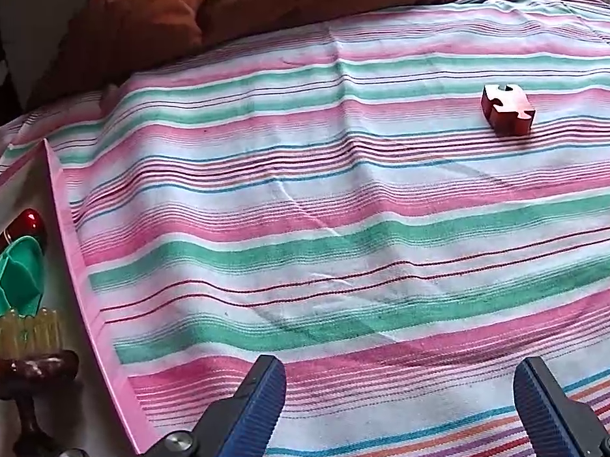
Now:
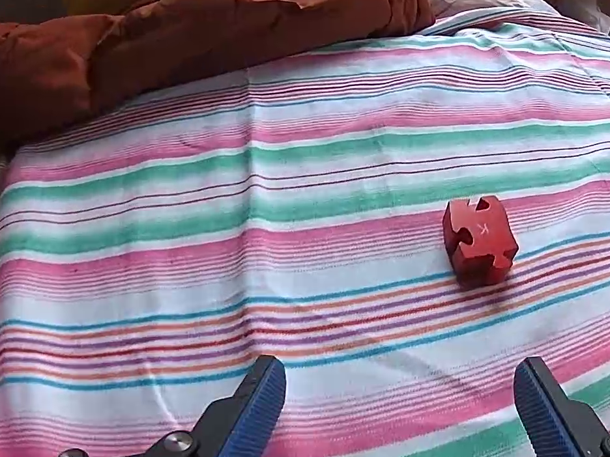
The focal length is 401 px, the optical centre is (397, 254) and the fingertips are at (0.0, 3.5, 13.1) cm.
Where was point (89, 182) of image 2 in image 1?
[209, 86]
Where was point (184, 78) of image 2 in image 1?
[272, 28]
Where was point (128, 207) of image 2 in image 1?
[247, 96]
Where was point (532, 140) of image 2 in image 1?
[543, 65]
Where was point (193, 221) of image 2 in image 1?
[302, 100]
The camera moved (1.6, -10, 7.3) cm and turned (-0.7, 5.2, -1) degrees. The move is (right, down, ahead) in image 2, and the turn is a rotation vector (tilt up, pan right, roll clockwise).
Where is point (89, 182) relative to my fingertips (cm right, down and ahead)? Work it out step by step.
In image 1: (209, 86)
Lens distortion: too large to triangulate
Depth: about 19.5 cm
Right of the camera: about -19.5 cm
Down from the camera: about -4.5 cm
From the fingertips = (right, down, depth) - fingertips = (-19.5, -4.5, 19.5) - (0.0, 3.5, 13.1) = (-19.5, -8.0, 6.4) cm
Between the fingers? no
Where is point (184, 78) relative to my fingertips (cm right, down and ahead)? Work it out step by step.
In image 1: (272, 28)
Lens distortion: too large to triangulate
Depth: about 25.4 cm
Right of the camera: about -16.4 cm
Down from the camera: about -13.5 cm
From the fingertips = (right, down, depth) - fingertips = (-16.4, -13.5, 25.4) - (0.0, 3.5, 13.1) = (-16.4, -17.0, 12.3) cm
Between the fingers? no
